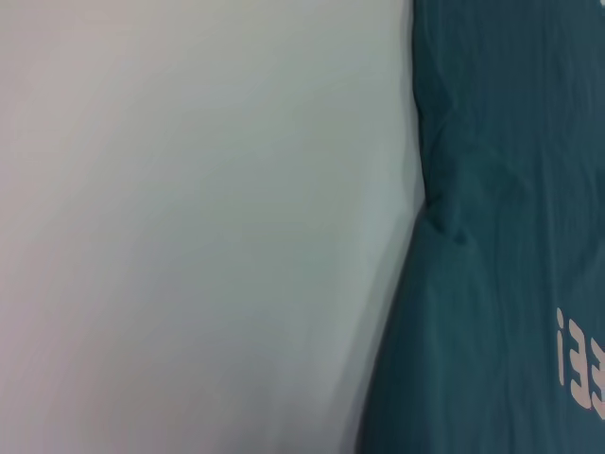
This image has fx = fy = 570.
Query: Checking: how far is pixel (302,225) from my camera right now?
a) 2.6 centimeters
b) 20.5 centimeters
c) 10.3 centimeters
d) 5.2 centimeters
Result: b
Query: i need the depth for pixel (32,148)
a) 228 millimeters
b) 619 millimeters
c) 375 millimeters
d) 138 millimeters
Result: d
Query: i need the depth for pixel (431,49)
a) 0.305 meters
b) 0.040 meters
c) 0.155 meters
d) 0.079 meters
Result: a
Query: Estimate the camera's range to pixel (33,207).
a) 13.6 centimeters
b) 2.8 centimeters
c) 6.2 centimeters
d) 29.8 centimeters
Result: a
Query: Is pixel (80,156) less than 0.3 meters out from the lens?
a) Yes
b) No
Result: a
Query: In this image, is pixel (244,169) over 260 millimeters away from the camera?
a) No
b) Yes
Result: a
